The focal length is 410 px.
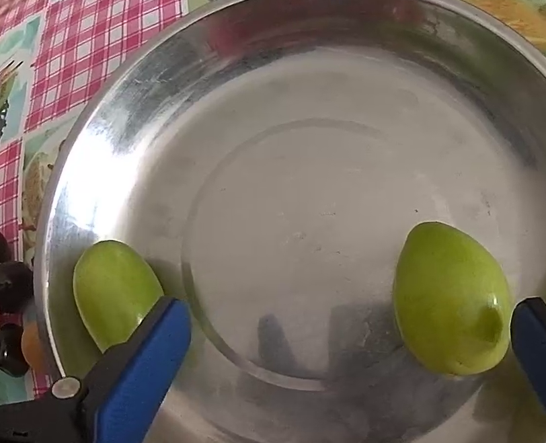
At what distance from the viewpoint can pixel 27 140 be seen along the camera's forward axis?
0.23m

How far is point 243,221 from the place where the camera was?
17.4 centimetres

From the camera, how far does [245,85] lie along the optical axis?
18.9 cm

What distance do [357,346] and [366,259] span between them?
1.34 inches

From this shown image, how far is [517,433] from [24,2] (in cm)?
44.1

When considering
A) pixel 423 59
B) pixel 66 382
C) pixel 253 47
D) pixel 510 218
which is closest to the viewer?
pixel 66 382

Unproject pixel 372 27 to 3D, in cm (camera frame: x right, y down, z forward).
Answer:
(4.3, -8.7, 16.6)

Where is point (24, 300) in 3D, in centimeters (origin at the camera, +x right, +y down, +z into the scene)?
(-13.1, 4.3, 18.5)

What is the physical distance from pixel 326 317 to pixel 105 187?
115 mm

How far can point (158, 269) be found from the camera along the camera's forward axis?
17.7 centimetres

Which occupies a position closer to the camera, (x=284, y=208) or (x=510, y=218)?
(x=510, y=218)

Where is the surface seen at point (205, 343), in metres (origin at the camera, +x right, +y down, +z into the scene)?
(-0.029, 0.050, 0.164)

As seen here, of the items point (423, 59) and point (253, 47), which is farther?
point (253, 47)

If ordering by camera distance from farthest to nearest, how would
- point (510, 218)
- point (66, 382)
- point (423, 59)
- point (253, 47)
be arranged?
1. point (253, 47)
2. point (423, 59)
3. point (510, 218)
4. point (66, 382)

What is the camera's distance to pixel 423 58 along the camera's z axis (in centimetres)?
16.2

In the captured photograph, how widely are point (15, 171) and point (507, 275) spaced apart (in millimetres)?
270

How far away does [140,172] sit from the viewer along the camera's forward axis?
0.19 m

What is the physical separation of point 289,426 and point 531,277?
0.358ft

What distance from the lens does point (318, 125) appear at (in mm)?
177

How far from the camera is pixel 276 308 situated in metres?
0.16

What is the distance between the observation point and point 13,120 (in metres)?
0.24

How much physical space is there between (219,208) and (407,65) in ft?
0.34

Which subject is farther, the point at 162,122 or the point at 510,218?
the point at 162,122
